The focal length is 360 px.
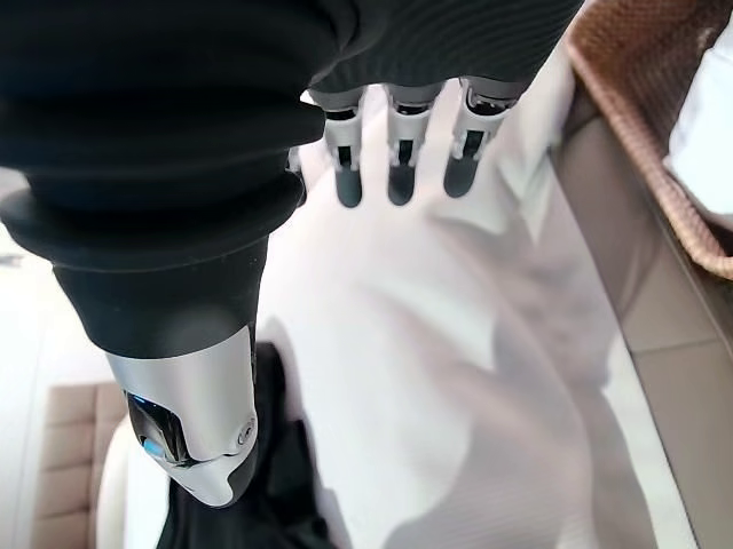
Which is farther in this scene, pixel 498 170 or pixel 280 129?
pixel 498 170

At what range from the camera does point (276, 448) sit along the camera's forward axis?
0.307 meters

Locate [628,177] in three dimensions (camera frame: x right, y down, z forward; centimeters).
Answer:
(26.0, -10.6, 34.2)

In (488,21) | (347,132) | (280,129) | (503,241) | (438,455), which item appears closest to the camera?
(280,129)

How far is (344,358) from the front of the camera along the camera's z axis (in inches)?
12.51

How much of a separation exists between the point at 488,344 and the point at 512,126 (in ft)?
0.741

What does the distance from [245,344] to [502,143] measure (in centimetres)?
36.8

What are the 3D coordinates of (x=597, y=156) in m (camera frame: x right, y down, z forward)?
(0.244, -0.133, 0.361)

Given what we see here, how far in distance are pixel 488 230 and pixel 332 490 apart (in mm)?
265

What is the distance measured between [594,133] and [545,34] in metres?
0.359

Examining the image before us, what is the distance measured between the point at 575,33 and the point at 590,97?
0.068m

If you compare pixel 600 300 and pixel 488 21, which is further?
pixel 600 300

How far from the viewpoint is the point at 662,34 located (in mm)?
367

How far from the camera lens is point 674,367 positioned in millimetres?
290

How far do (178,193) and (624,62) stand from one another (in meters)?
0.509

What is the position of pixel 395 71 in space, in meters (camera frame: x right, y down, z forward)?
(0.012, -0.057, 0.095)

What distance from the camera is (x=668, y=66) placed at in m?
0.374

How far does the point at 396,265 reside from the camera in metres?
0.320

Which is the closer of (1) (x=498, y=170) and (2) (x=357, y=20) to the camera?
(2) (x=357, y=20)

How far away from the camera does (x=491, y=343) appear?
11.85 inches

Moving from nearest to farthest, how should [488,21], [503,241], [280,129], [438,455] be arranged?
[280,129]
[488,21]
[438,455]
[503,241]

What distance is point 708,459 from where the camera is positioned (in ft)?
0.876

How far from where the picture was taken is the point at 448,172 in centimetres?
17.0
